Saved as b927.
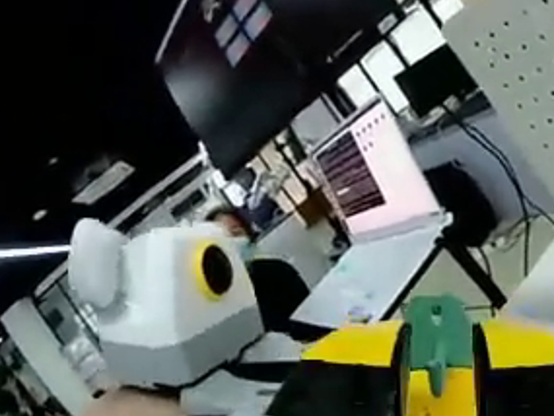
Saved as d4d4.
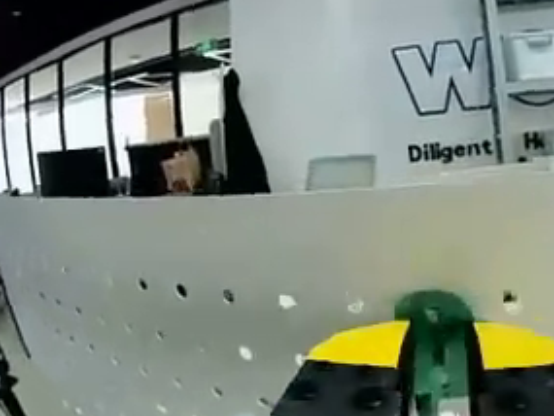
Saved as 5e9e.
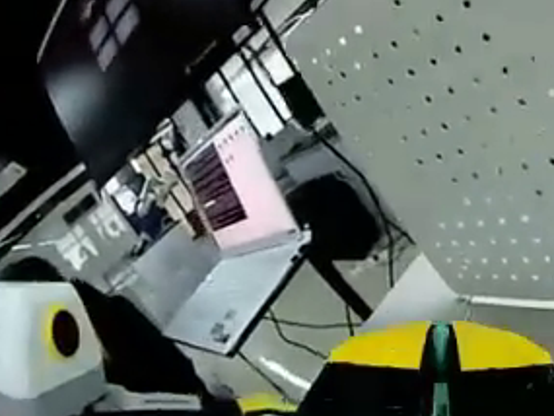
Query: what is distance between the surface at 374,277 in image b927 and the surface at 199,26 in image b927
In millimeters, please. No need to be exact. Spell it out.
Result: Five hundred ninety-two millimetres
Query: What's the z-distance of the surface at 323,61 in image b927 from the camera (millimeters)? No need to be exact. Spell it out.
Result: Six hundred six millimetres
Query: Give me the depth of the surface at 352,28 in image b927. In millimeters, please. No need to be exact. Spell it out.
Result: Five hundred thirty-six millimetres
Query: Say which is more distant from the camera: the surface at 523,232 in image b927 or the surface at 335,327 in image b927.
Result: The surface at 523,232 in image b927
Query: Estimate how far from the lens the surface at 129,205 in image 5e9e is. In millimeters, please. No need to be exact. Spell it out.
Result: Five thousand one hundred eighty-seven millimetres
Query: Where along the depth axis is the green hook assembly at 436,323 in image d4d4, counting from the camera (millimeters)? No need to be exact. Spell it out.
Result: One hundred eighteen millimetres
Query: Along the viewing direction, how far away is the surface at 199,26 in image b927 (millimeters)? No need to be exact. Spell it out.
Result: Seven hundred seventy-nine millimetres
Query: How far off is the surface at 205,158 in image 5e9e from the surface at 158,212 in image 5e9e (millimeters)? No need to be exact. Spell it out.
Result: Four thousand one hundred eighty-six millimetres
